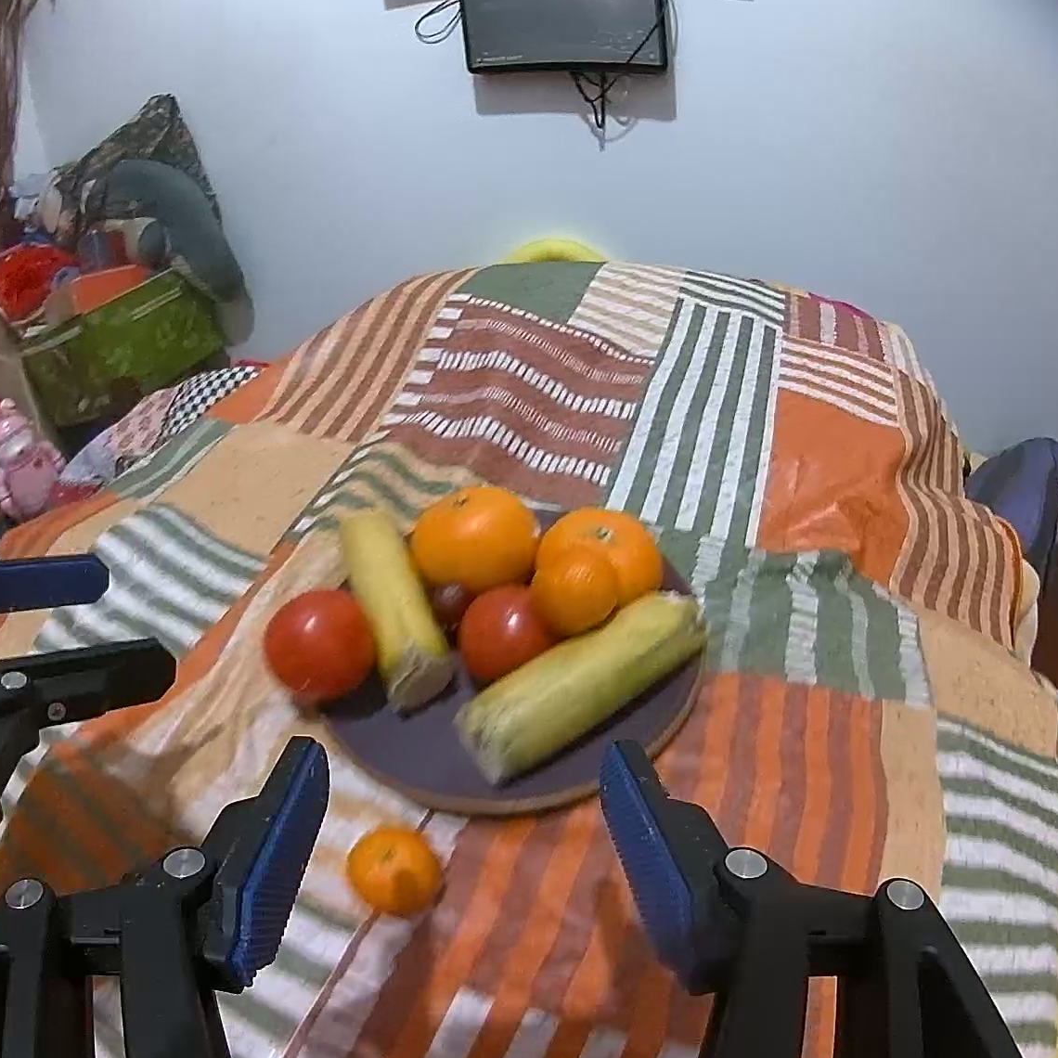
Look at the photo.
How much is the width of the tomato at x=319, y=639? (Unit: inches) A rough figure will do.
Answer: 2
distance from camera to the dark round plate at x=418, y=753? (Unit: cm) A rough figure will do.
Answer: 24
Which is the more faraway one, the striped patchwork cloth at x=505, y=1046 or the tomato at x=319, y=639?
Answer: tomato
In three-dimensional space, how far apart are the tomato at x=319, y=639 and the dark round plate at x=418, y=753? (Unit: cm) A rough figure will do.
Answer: 6
